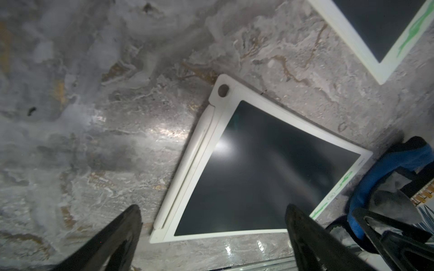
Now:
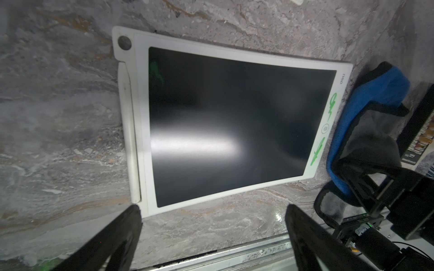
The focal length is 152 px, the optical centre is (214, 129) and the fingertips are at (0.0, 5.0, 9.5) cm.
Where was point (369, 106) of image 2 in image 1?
[396, 170]
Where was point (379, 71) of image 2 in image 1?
[413, 144]
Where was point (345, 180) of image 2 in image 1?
[361, 223]
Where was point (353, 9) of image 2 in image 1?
[413, 91]
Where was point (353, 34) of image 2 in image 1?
[404, 110]
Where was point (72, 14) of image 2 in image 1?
[209, 68]
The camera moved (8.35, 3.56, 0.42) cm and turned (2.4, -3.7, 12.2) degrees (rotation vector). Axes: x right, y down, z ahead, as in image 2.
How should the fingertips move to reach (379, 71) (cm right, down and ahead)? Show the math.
In image 1: (413, 144)
Lens distortion: small
With the camera's turn undone = (413, 144) rotated by (-2.4, 3.7, -12.2) degrees = (441, 105)
Shift in x = 441 − 379 = 62 px
Pixels from centre = 441 − 214 = 227 px
Depth = (focal length × move right − pixels from centre × move ahead) / shift = (152 × 8.35 − 227 × 0.42) / 62 = (1269.2 − 95.34) / 62 = 1173.86 / 62 = 18.9 cm
Right of the camera ≈ 20.7 cm
Down from the camera ≈ -6.8 cm
Offset = (right, down, depth) − fingertips = (20.7, -6.8, 18.9) − (0.0, 5.0, 9.5) = (20.7, -11.8, 9.4) cm
If I closed now, would that point be between the fingertips? no
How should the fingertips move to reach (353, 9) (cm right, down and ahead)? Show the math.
In image 1: (413, 91)
Lens distortion: small
With the camera's turn undone = (413, 91) rotated by (-2.4, 3.7, -12.2) degrees = (425, 49)
Shift in x = 425 − 353 = 72 px
Pixels from centre = 425 − 214 = 211 px
Depth = (focal length × move right − pixels from centre × move ahead) / shift = (152 × 8.35 − 211 × 0.42) / 72 = (1269.2 − 88.62) / 72 = 1180.58 / 72 = 16.4 cm
Right of the camera ≈ 15.1 cm
Down from the camera ≈ -12.1 cm
Offset = (right, down, depth) − fingertips = (15.1, -12.1, 16.4) − (0.0, 5.0, 9.5) = (15.1, -17.1, 6.9) cm
If I closed now, would that point be between the fingertips? no
